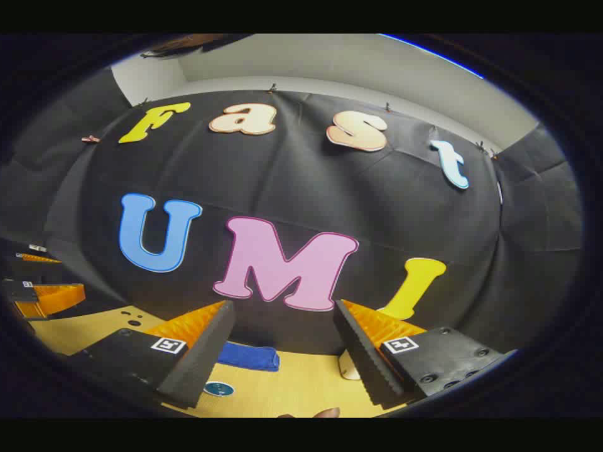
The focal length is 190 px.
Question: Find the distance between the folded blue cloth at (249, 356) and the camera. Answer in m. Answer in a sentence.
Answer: Relative to the camera, the folded blue cloth at (249, 356) sits at a depth of 0.506m.

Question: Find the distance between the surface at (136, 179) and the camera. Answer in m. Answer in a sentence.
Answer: Relative to the camera, the surface at (136, 179) sits at a depth of 0.468m.

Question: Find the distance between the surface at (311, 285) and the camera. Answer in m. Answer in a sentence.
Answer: Relative to the camera, the surface at (311, 285) sits at a depth of 0.506m.

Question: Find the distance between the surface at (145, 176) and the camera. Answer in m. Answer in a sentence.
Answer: Relative to the camera, the surface at (145, 176) sits at a depth of 0.489m.

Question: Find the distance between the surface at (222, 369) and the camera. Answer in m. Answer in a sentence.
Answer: Relative to the camera, the surface at (222, 369) sits at a depth of 0.402m.

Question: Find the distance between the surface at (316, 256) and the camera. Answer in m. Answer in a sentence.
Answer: Relative to the camera, the surface at (316, 256) sits at a depth of 0.510m.

